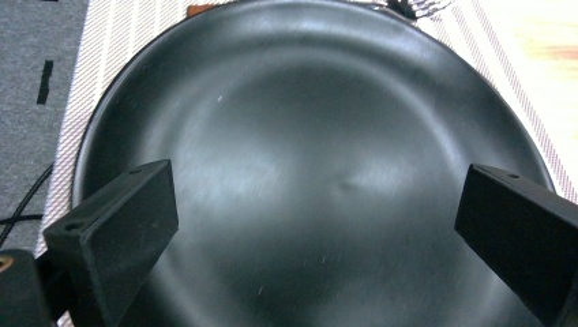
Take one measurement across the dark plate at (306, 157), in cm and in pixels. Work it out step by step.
True size ≈ 21.5 cm
Edges: (78, 163), (541, 163)
Size in the image = 541 − 78 = 463 px
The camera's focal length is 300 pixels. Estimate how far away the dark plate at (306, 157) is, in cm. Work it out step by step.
Depth = focal length × true size / size in the image = 300 × 21.5 / 463 = 13.9 cm
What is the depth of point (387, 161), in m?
0.16
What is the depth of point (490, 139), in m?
0.16
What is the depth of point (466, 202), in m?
0.09
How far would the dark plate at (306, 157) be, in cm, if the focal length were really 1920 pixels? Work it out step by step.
Depth = focal length × true size / size in the image = 1920 × 21.5 / 463 = 89.2 cm
